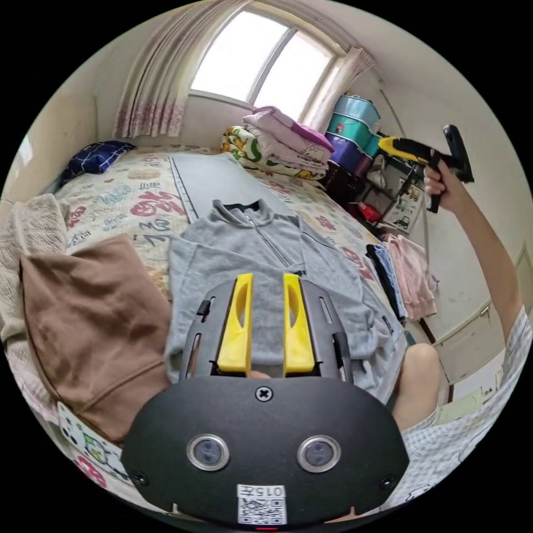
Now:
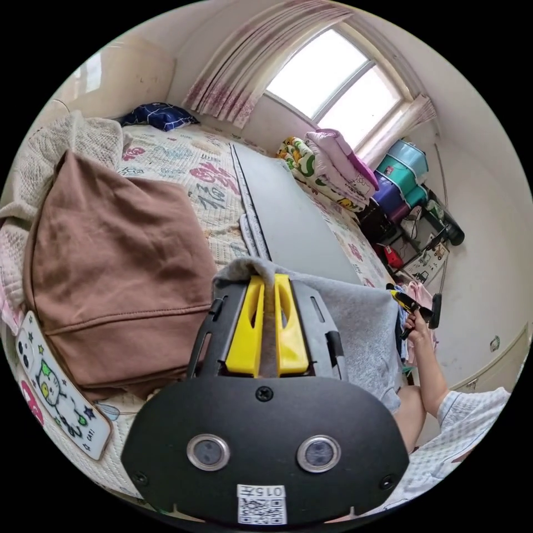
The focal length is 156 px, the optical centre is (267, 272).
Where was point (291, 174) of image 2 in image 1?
[239, 165]
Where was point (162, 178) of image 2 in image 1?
[106, 234]
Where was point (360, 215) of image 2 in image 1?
[324, 181]
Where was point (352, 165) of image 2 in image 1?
[298, 135]
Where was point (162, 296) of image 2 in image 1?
[139, 354]
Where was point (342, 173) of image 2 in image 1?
[291, 146]
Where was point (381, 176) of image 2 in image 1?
[334, 136]
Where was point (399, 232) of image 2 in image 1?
[368, 186]
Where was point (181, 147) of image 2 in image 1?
[118, 186]
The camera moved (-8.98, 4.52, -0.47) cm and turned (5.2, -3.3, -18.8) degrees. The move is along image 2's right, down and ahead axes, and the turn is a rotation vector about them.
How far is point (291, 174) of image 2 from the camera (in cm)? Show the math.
Same point in image 1: (239, 165)
Lens distortion: too large to triangulate
Estimated depth ≈ 118.2 cm
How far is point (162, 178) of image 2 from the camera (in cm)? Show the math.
Same point in image 1: (106, 234)
Lens distortion: too large to triangulate
Estimated depth ≈ 35.0 cm
